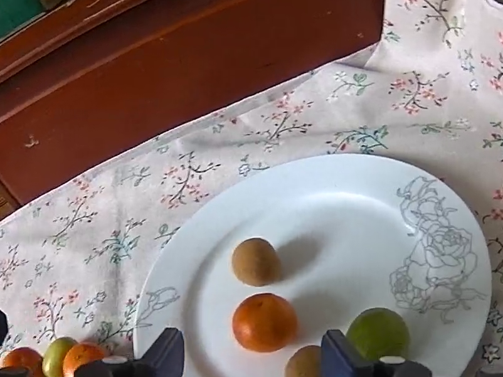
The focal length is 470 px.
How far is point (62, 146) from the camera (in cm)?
41.1
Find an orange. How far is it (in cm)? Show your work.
Position in the image: (263, 322)
Opposite edges: (232, 322), (297, 322)
Span in pixels = 297 - 232 = 65 px
Actual span ≈ 3.3 cm
Depth = focal length · actual span / span in pixels = 470 · 3.3 / 65 = 23.9 cm
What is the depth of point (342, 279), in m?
0.25
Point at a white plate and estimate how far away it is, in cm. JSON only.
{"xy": [360, 231], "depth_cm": 27.2}
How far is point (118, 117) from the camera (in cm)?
40.1
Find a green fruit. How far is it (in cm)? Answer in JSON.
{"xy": [378, 333], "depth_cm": 19.4}
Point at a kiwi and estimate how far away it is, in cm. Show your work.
Position in the image: (256, 265)
Opposite edges: (233, 270), (277, 255)
Span in pixels = √((277 - 233)² + (270 - 255)²) = 46 px
Actual span ≈ 2.7 cm
Depth = focal length · actual span / span in pixels = 470 · 2.7 / 46 = 27.6 cm
